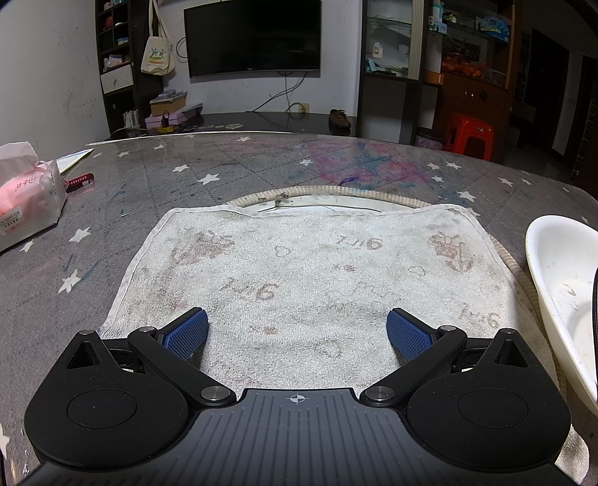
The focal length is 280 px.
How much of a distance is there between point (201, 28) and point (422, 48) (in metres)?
1.58

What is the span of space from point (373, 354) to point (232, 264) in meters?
0.11

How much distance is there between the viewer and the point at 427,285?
175 millimetres

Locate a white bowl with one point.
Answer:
(561, 284)

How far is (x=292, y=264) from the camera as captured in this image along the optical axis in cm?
19.2

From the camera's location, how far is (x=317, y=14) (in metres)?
1.48

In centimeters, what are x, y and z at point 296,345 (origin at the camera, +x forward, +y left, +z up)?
(14.3, 0.0, -5.5)

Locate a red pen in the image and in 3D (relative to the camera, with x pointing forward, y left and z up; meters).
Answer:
[79,182], at (0.293, 0.302, 0.084)

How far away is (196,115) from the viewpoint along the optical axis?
2.06m

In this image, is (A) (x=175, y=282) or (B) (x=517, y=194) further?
(B) (x=517, y=194)

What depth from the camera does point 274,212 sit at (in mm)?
241

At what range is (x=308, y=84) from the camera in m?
1.87

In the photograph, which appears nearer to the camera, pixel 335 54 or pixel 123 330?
pixel 123 330

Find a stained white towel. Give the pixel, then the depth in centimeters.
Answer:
[299, 269], 18.8 centimeters

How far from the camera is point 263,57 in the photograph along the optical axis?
1723mm

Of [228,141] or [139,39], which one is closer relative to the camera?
[228,141]

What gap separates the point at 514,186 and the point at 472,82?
205.1cm

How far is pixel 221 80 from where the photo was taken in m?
1.89

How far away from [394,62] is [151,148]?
1638 millimetres

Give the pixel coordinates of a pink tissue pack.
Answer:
[26, 198]

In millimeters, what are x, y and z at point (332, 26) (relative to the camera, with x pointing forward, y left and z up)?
(1555, -253, 1556)

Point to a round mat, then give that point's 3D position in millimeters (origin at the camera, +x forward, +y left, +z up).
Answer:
[325,196], at (265, -27, 45)
